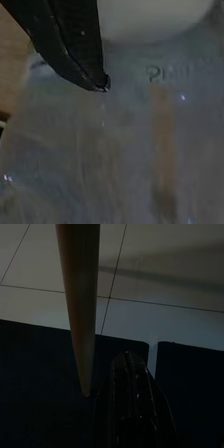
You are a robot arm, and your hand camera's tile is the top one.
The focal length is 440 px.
Input: depth from camera for the point at column 88, row 9
Output: 9.4 cm
Input: Between the point at column 64, row 21 and the point at column 31, row 26, how far is it?
Output: 0.6 cm
Input: Find the real distance, not the image one, between the point at column 27, row 26 and the point at column 67, row 71.
Output: 1.7 cm
Input: Roughly how far is the point at column 88, row 9 from the point at column 38, row 26 in the actual scene?
Output: 1.6 cm
Input: How far away from the viewer does the point at column 64, row 21 sit?
Output: 8.3 cm
Input: What's the z-distance of the point at column 85, row 48 from the camera?
Output: 9.7 cm
Input: What depth does the camera see the point at column 27, row 26 at?
Output: 8.4 cm
